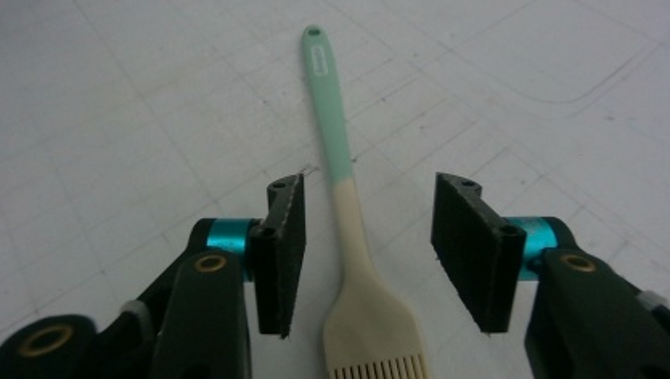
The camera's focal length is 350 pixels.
the silicone basting brush at (344, 238) depth estimate - 14 cm
shallower of pixel (322, 249) and pixel (296, 79) - Pixel (322, 249)
pixel (394, 354) z-depth - 11 cm
